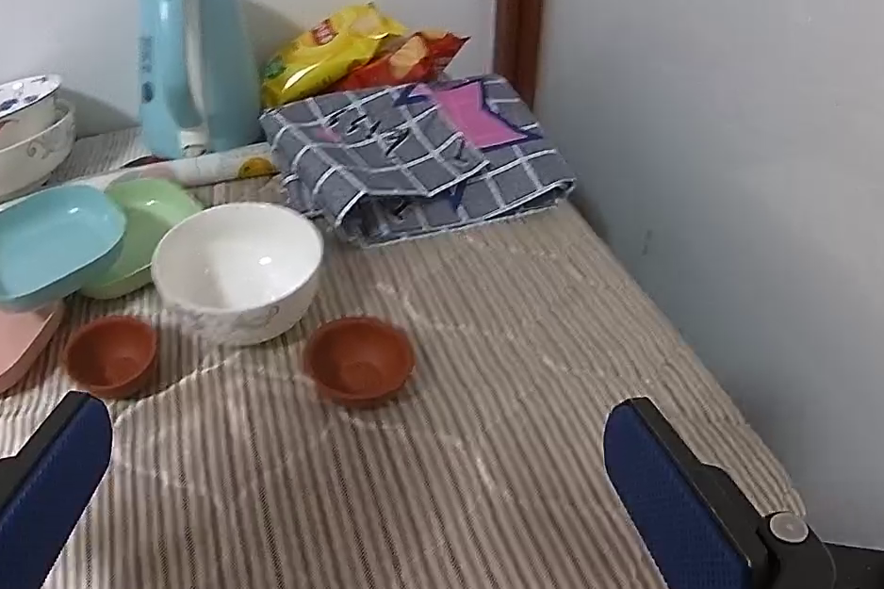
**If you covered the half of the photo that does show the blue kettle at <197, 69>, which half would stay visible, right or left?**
right

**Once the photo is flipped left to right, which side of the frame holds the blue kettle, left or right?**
right

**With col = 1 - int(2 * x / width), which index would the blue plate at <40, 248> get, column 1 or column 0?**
column 1

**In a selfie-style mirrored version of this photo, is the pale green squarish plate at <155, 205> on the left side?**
no

